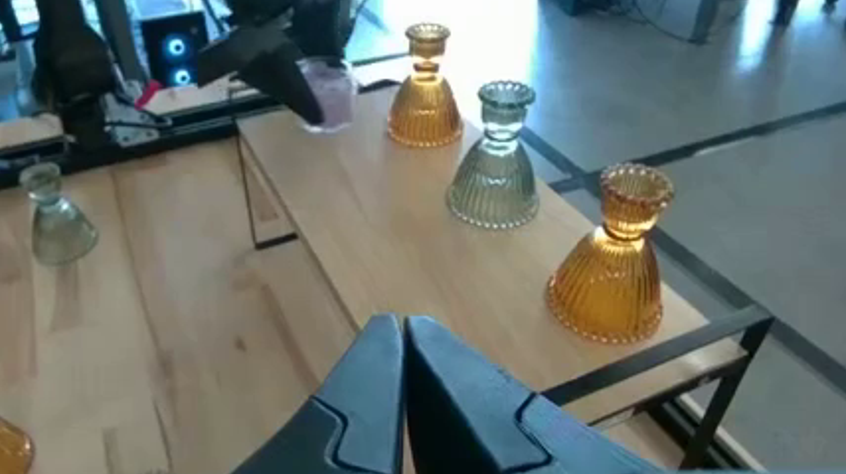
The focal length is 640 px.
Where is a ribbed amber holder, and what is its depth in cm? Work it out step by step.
Position in the image: (603, 297)
Edge pixels: (601, 340), (617, 167)
Apparent size = √((617 − 601)² + (340 − 167)²) = 174 px
Physical size ≈ 9.9 cm
Depth = focal length × physical size / apparent size = 640 × 9.9 / 174 = 36.4 cm
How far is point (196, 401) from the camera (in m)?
0.522
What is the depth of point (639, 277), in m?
0.359
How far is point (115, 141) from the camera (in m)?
0.795
